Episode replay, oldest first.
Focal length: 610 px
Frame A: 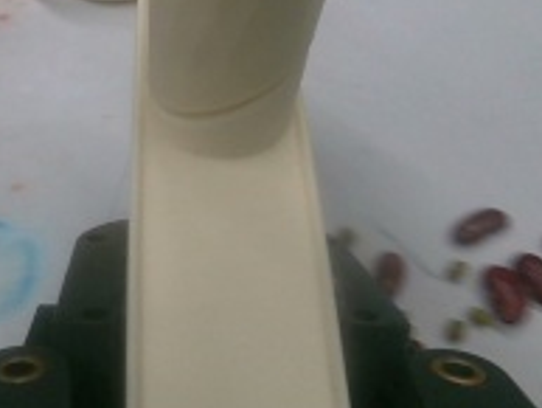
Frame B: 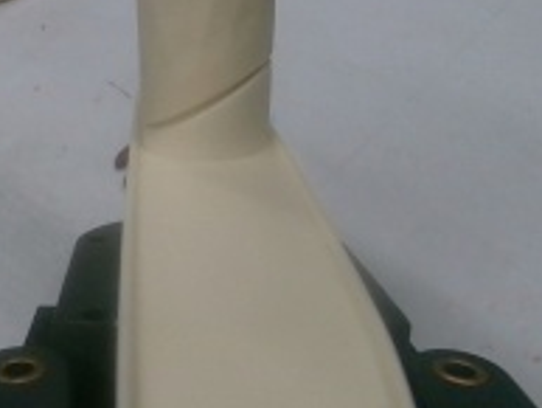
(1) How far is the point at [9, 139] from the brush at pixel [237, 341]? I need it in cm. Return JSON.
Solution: {"value_cm": 27.7}
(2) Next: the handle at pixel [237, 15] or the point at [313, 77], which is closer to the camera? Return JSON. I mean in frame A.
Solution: {"value": "handle at pixel [237, 15]"}
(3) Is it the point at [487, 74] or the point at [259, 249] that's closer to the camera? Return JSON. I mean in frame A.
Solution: {"value": "point at [259, 249]"}
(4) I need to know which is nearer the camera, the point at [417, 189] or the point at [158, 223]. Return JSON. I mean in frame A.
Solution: {"value": "point at [158, 223]"}
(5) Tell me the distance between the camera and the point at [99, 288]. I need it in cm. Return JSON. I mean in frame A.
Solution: {"value_cm": 8.5}
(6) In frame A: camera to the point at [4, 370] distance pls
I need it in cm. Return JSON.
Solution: {"value_cm": 6.7}
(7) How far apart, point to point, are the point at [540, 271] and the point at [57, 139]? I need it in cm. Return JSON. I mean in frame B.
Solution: {"value_cm": 22.3}
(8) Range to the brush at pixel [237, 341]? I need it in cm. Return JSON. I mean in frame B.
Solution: {"value_cm": 7.5}
